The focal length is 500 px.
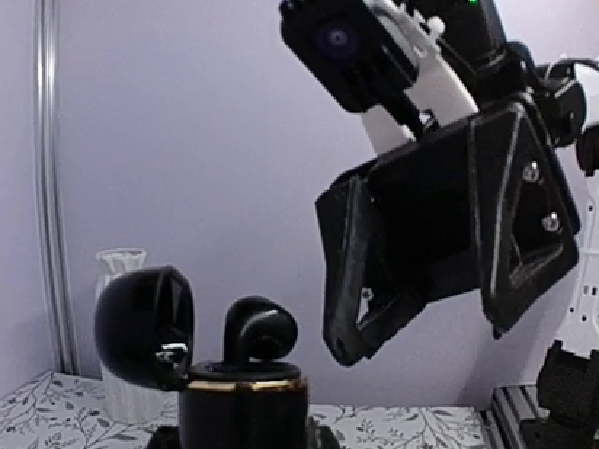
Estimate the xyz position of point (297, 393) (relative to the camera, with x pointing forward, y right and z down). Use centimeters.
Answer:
(7.5, 0.0, 2.6)

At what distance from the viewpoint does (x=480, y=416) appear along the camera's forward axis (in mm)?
645

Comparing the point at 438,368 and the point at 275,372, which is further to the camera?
the point at 438,368

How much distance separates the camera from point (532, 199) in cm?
16.8

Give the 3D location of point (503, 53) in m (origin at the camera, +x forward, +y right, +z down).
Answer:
(0.257, 0.119, -0.095)

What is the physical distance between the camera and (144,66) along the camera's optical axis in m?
0.730

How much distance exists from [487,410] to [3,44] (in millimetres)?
965

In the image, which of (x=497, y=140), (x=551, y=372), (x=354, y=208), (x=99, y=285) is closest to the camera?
(x=497, y=140)

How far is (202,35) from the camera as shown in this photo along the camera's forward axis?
708 millimetres

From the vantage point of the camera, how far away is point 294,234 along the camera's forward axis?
72.7 centimetres

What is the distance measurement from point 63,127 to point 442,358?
72.4 cm

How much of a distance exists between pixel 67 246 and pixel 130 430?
1.173ft

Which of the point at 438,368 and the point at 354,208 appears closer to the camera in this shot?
the point at 354,208

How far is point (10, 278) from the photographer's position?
69.8 centimetres

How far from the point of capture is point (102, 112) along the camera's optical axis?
2.473ft

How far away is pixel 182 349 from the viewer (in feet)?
0.259

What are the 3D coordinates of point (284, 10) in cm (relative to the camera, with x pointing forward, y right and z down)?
(16.8, -0.4, -7.7)

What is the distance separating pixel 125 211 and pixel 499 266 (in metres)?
0.723

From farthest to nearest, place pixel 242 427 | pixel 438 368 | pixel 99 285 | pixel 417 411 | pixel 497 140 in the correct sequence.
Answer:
pixel 438 368, pixel 417 411, pixel 99 285, pixel 497 140, pixel 242 427

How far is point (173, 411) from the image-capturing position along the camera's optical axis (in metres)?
0.669

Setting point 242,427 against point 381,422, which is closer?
point 242,427

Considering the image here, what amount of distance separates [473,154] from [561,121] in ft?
0.531

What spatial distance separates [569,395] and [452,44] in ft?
1.303
